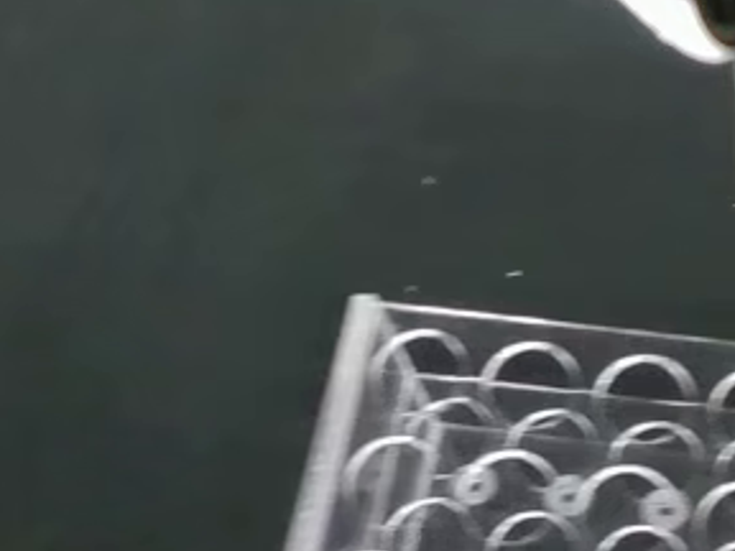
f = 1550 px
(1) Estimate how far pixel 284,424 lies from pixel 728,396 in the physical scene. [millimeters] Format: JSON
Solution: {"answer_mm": 114}
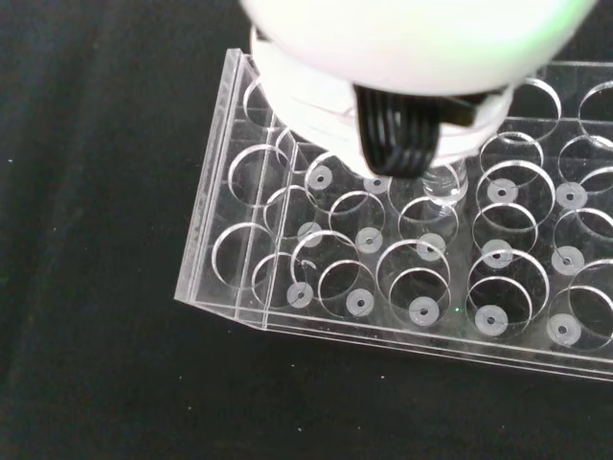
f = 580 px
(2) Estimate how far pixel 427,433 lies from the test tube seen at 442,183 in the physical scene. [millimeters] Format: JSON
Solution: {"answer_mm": 92}
